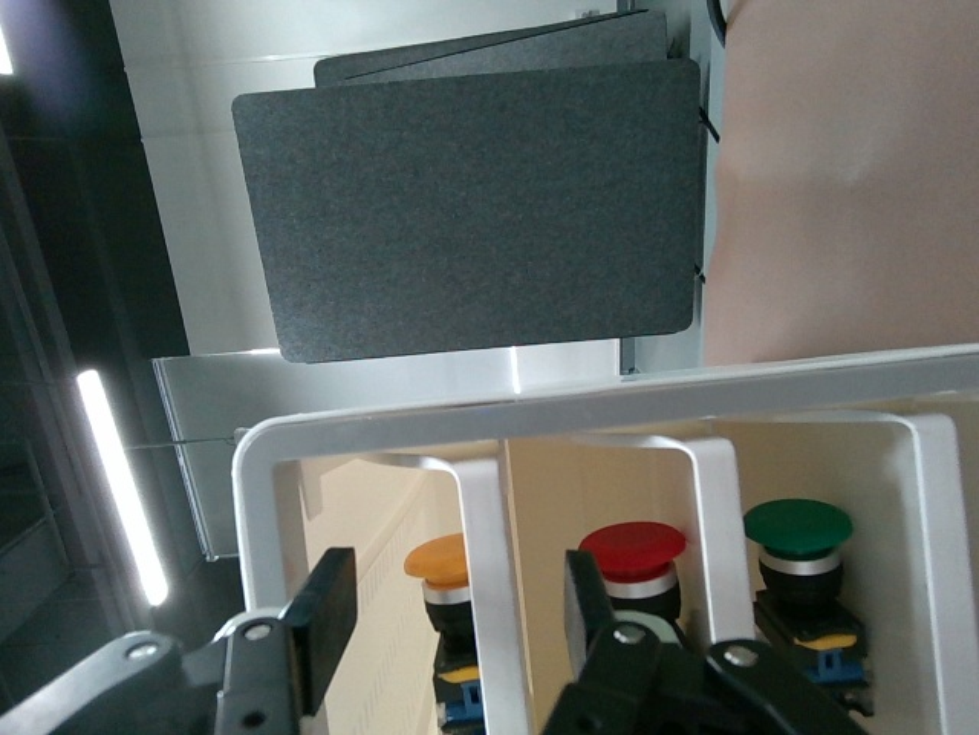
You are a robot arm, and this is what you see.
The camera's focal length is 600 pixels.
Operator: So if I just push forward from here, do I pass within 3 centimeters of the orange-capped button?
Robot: yes
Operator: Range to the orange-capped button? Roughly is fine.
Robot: about 22 centimeters
